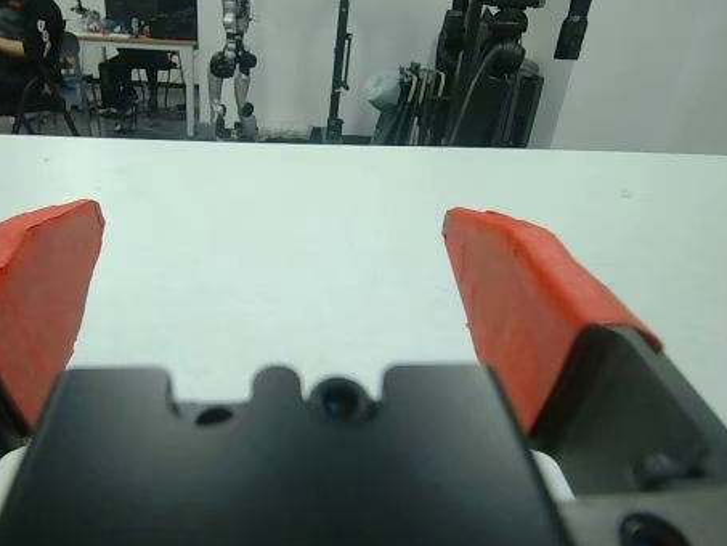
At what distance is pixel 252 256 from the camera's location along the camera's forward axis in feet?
1.100

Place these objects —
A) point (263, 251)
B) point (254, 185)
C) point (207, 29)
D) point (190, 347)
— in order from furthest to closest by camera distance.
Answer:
1. point (207, 29)
2. point (254, 185)
3. point (263, 251)
4. point (190, 347)

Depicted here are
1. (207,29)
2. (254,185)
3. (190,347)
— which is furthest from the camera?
(207,29)

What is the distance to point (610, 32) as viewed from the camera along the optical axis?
2.701 metres

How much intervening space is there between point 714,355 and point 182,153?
1.781 feet

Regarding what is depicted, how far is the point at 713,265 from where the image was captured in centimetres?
39.9

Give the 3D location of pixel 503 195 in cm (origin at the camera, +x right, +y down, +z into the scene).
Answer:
(13.9, -7.9, 52.2)

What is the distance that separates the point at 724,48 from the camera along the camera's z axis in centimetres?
269.4

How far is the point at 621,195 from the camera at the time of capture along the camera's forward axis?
1.820 feet

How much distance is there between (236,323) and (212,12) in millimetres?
3462

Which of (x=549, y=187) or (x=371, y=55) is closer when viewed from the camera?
(x=549, y=187)

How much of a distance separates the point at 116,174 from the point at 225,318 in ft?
1.040

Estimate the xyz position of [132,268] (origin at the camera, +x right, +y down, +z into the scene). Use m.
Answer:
(-0.151, -0.002, 0.297)

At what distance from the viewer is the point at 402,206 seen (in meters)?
0.461

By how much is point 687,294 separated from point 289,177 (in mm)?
354

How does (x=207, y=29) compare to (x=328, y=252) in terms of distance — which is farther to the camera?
(x=207, y=29)

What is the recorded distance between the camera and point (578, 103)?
2853 millimetres

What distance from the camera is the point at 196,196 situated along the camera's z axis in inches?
17.22

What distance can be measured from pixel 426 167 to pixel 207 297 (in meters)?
0.387

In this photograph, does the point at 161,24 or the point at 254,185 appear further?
the point at 161,24

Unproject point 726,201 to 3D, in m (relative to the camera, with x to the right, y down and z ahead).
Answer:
(0.369, -0.075, 0.565)

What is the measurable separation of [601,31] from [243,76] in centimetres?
203.7

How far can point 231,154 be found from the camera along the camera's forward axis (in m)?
0.593
